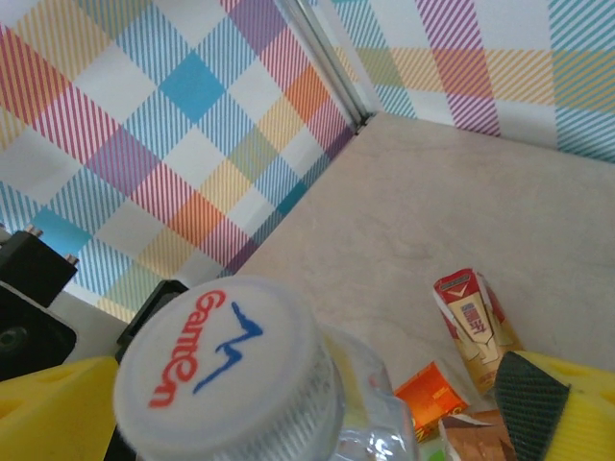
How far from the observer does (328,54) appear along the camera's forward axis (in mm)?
759

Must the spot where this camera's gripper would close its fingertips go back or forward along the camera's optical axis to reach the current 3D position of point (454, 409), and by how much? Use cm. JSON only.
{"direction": "forward", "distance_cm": 30.3}

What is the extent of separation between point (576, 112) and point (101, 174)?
70.3cm

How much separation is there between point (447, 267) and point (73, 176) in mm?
592

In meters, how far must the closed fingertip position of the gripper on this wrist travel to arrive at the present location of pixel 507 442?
0.316

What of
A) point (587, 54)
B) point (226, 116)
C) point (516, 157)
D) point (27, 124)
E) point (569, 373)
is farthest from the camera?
point (226, 116)

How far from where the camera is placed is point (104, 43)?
0.552m

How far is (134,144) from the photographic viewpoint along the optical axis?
0.628m

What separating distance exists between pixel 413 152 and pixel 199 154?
40.0 centimetres

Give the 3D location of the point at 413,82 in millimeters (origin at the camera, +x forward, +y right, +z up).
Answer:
(670, 197, 267)

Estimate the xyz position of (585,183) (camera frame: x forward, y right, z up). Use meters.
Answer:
(0.505, 0.382, 0.065)

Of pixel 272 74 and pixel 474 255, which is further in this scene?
pixel 272 74

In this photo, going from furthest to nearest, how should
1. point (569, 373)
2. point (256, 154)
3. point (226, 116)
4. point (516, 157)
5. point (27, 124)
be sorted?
point (256, 154), point (226, 116), point (516, 157), point (27, 124), point (569, 373)

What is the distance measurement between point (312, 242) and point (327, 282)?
100 mm

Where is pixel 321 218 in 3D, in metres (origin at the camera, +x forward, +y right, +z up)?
(0.739, 0.036, 0.026)

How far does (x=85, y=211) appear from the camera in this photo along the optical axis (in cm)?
62.2

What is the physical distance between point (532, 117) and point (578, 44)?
0.443ft

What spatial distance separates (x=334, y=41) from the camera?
730 mm

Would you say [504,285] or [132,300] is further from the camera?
[132,300]

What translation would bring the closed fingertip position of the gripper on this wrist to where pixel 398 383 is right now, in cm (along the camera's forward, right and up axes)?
(40.1, 12.4, -16.4)

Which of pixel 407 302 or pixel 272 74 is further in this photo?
pixel 272 74

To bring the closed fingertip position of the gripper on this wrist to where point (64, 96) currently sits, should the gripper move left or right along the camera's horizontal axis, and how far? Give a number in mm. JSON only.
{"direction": "left", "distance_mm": 350}

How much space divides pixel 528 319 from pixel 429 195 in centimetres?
25.3

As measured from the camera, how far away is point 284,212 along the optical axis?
876 millimetres

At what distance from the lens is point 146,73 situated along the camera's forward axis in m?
0.599

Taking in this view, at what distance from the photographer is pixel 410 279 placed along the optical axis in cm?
56.7

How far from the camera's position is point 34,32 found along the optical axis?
1.649 feet
